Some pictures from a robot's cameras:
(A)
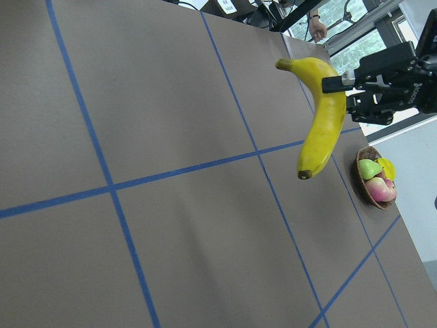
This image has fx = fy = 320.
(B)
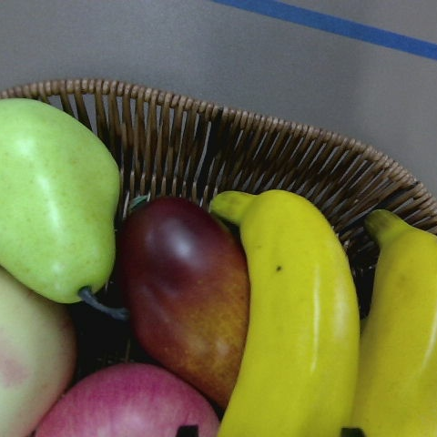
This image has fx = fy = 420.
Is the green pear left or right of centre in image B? left
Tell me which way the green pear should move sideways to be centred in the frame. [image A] left
